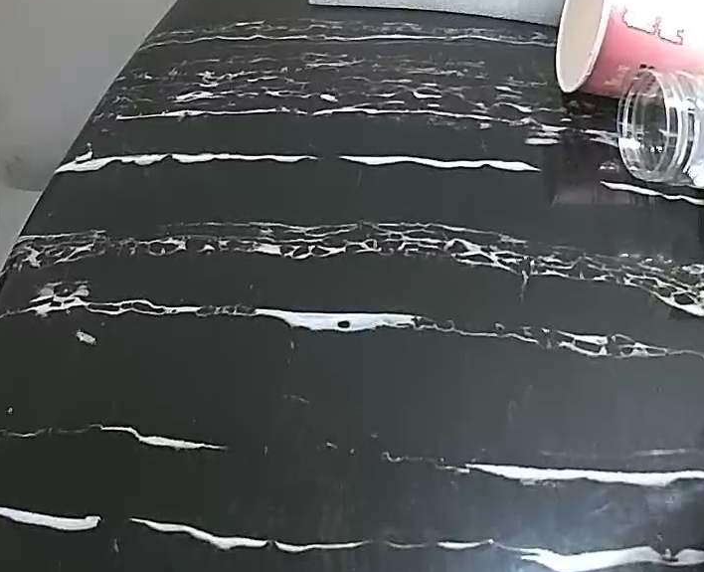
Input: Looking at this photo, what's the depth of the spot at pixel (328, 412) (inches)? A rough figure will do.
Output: 8
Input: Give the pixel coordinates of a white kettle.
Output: Not in this picture.
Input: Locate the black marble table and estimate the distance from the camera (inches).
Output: (362, 398), 8 inches
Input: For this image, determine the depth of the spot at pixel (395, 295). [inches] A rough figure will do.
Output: 9
